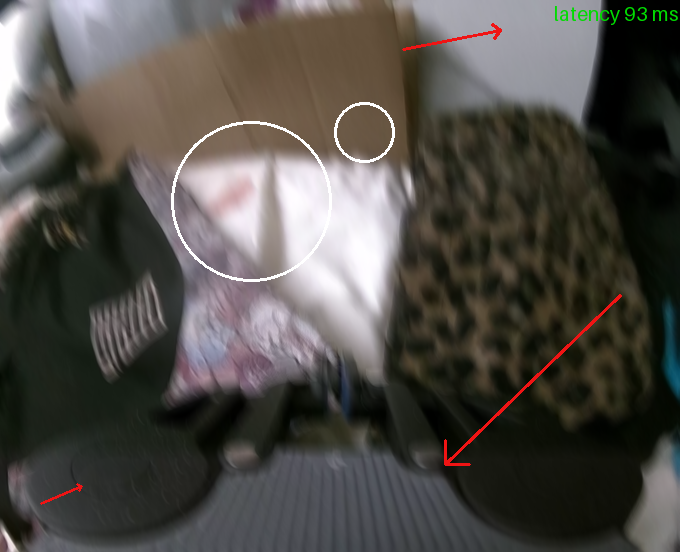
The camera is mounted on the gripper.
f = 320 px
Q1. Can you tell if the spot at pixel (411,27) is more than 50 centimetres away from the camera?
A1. nope

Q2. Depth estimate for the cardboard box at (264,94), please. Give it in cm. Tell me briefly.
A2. About 32.6 centimetres from the camera.

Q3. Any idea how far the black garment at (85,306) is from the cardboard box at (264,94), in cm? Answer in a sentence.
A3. My estimate is 32.0 centimetres.

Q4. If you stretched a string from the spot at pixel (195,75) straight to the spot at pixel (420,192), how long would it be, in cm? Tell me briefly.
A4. Just about 36.3 centimetres.

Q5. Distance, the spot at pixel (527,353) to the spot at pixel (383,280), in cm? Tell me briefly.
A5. Straight line: 12.8 centimetres.

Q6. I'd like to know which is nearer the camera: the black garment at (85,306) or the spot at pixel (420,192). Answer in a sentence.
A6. Pretty sure it's the spot at pixel (420,192).

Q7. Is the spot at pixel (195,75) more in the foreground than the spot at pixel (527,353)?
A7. nope

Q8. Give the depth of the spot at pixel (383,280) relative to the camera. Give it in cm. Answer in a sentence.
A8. I'd estimate 25.1 centimetres.

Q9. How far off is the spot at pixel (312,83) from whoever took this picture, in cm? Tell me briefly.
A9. 29.6 centimetres from the camera.

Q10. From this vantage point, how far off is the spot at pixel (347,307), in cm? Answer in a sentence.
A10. It's about 24.0 centimetres away.

